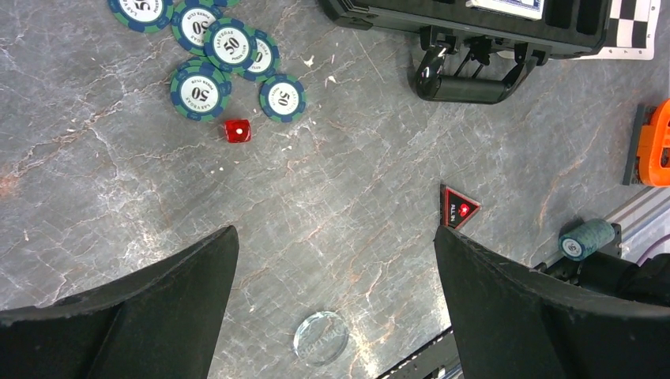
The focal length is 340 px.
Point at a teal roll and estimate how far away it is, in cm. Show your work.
Location: (585, 239)
Edges: (562, 253), (609, 223)
Size in the image = √((609 - 562)² + (253 - 223)²) = 56 px
Real size ≈ 7.9 cm
Depth = focal length · real size / size in the image = 340 · 7.9 / 56 = 48.0 cm
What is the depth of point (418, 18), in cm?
27.4
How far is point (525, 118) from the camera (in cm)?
42.6
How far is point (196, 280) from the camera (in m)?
0.10
